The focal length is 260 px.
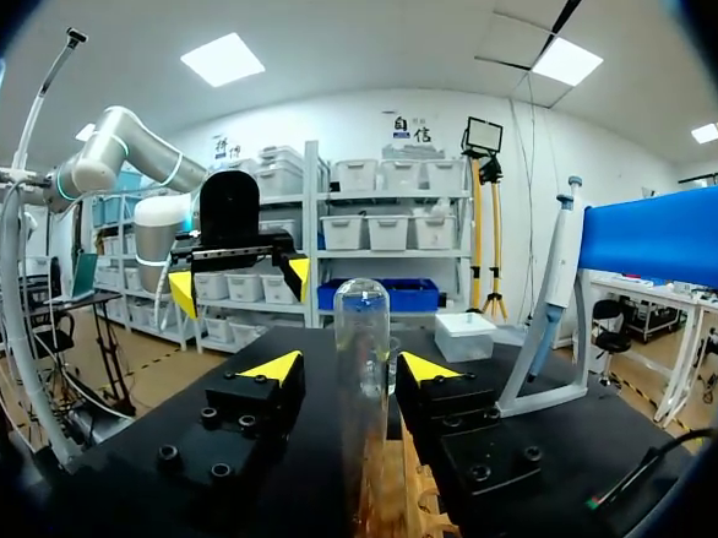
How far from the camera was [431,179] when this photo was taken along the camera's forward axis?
172.7 cm

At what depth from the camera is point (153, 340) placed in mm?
2139

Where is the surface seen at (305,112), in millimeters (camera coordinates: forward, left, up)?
(2297, 547, 1629)

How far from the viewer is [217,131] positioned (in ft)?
7.968

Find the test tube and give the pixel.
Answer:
(363, 326)

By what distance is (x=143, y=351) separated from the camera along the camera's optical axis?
182.6 cm

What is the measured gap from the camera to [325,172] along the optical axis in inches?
84.72

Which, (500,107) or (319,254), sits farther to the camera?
(500,107)

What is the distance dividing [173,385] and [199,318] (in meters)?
0.841

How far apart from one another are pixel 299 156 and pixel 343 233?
0.845 metres

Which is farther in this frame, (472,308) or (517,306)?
(517,306)

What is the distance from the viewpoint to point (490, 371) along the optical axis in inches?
15.64

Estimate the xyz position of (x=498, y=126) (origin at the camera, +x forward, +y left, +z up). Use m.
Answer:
(1.375, -0.953, 0.953)

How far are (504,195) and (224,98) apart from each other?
3080 mm

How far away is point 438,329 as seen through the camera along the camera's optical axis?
1.774 feet

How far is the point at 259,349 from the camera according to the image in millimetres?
533

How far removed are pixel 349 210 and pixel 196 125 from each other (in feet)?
7.954

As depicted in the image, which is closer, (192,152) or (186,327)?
(186,327)
